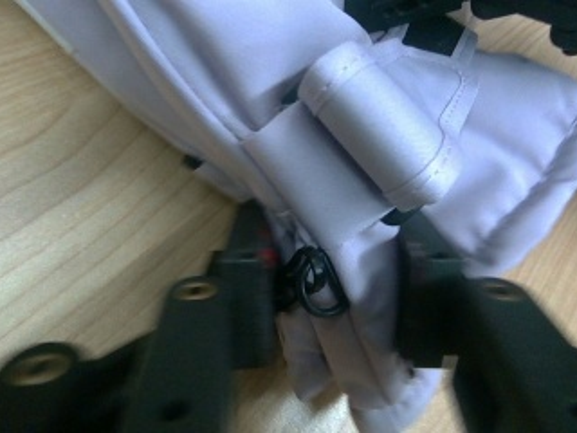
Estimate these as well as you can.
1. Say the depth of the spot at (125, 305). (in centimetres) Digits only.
9.9
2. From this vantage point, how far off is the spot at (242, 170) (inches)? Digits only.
3.4
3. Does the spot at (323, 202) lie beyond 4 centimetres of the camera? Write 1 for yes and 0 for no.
1
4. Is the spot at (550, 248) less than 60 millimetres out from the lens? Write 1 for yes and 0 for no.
0
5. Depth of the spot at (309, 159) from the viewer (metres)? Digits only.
0.078
